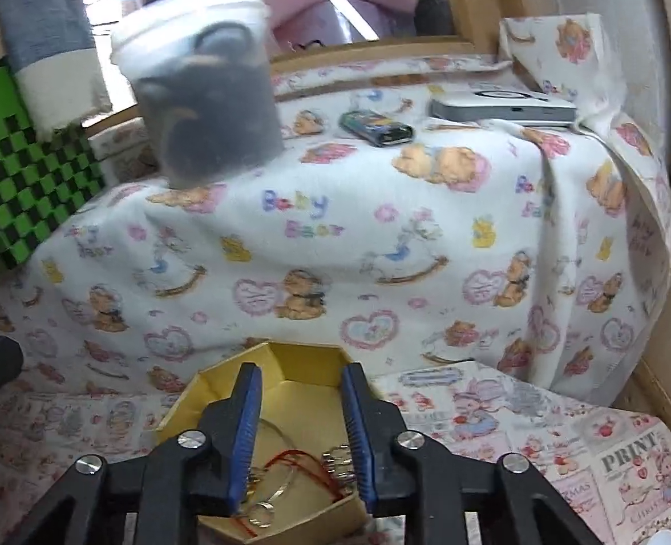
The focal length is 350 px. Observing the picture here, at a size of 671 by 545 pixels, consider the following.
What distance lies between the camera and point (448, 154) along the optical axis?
157 millimetres

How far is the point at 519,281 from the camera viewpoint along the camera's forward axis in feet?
0.646

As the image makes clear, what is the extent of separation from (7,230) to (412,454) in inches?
9.31

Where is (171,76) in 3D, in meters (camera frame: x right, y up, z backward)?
(-0.079, 0.100, -0.142)

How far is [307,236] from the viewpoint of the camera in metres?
0.170

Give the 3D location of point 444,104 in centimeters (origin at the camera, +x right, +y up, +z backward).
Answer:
(6.9, 10.4, -19.3)

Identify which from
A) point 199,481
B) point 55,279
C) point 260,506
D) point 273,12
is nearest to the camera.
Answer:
point 199,481

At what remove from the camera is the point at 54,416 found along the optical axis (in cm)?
21.5

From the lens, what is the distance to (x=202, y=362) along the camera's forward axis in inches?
8.70

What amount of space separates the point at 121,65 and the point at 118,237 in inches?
3.91

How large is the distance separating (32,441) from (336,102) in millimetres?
378

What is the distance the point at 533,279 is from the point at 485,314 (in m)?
0.040

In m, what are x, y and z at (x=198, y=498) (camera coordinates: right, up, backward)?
(-0.028, -0.048, -0.059)

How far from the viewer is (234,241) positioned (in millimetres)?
173

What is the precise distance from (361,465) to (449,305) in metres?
0.143

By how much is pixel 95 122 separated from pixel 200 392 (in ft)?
0.863

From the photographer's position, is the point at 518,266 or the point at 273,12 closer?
the point at 518,266

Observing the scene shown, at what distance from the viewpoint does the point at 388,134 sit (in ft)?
0.562

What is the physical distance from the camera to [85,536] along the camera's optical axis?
0.037m

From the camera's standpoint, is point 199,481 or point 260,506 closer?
point 199,481

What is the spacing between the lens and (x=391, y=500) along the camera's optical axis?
64 millimetres

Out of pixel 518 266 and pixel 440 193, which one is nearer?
pixel 440 193

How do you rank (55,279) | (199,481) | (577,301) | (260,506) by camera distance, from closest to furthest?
(199,481)
(260,506)
(55,279)
(577,301)
